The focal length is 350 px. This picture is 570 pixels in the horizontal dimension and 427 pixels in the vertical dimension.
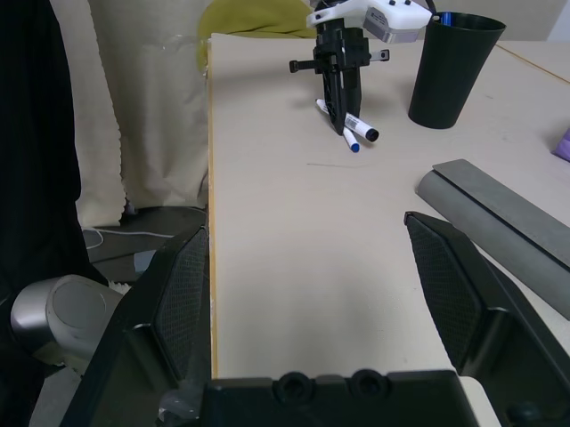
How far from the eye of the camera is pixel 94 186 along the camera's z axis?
116.3 centimetres

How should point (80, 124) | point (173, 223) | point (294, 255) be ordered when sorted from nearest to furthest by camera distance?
point (294, 255)
point (80, 124)
point (173, 223)

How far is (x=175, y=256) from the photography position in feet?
0.337

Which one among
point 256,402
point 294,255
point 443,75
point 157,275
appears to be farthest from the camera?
point 443,75

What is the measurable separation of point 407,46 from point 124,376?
0.731m

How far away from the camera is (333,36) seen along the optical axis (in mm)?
356

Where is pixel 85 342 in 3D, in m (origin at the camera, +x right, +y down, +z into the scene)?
(-0.209, 0.137, 0.372)

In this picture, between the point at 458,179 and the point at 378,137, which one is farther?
the point at 378,137

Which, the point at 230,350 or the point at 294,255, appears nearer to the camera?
the point at 230,350

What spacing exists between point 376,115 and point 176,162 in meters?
0.933

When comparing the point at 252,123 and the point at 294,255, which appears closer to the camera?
the point at 294,255

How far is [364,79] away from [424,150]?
7.88 inches

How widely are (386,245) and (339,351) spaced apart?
0.324ft

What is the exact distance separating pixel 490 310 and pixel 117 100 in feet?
3.895

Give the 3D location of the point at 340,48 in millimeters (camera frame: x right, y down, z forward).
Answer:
(61, -169, 354)

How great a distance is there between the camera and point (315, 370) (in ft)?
0.653

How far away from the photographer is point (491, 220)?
272 mm

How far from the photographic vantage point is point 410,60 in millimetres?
600

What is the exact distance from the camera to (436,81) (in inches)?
15.17

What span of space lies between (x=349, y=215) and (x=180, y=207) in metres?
1.145

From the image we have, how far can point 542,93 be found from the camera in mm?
520

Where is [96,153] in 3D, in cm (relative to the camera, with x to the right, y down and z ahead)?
(-57.4, -19.0, 108.8)

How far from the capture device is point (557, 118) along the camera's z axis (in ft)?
1.509
